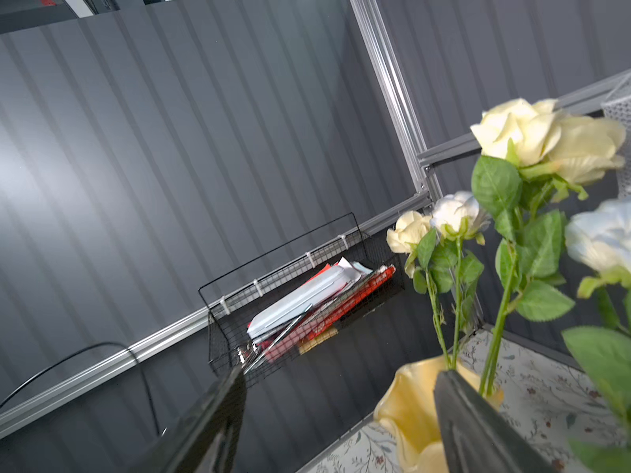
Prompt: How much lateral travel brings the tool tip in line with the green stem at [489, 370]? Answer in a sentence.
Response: Relative to the jaws, the side-to-side position of the green stem at [489, 370] is 0.161 metres to the right.

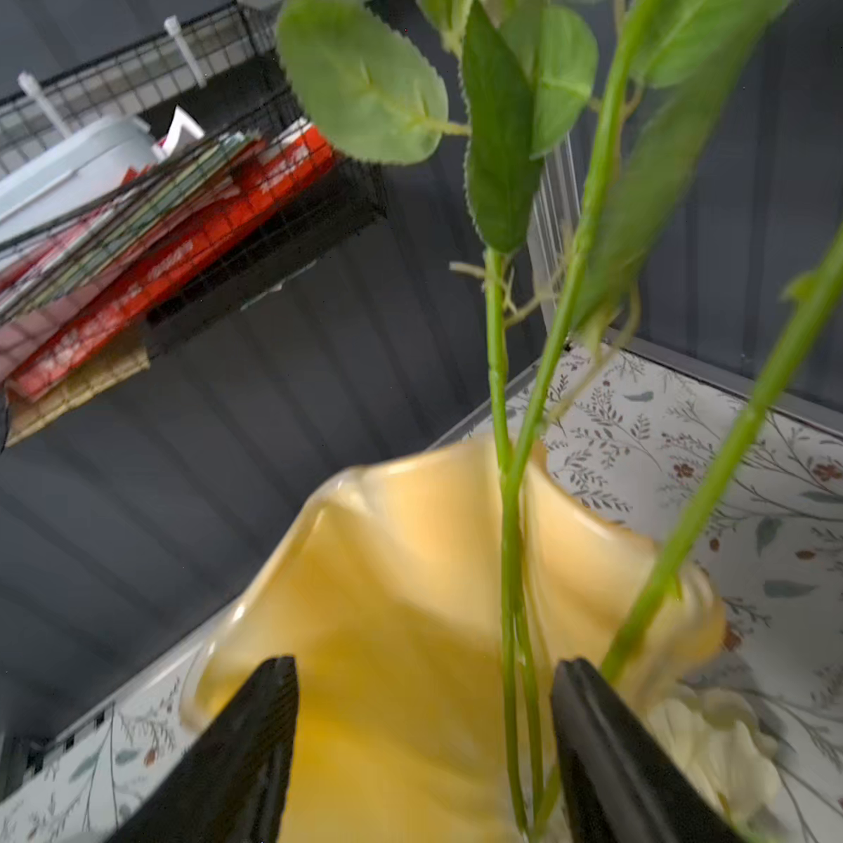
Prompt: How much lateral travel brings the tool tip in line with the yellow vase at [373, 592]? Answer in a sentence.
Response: Relative to the jaws, the side-to-side position of the yellow vase at [373, 592] is 0.022 metres to the left.

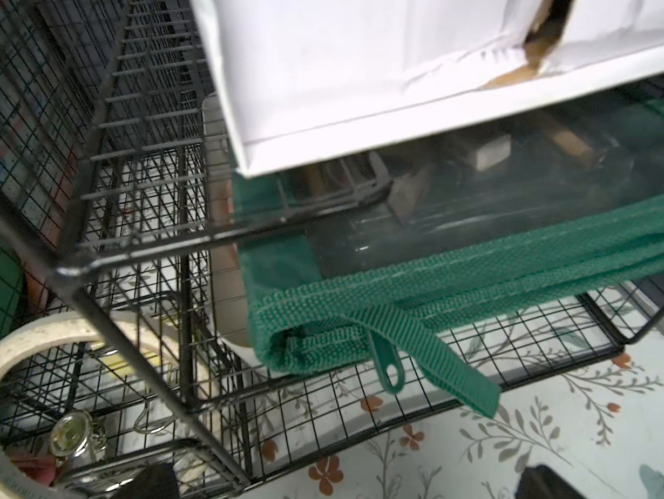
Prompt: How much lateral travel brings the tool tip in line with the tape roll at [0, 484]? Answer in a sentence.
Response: Relative to the jaws, the side-to-side position of the tape roll at [0, 484] is 0.133 metres to the left.

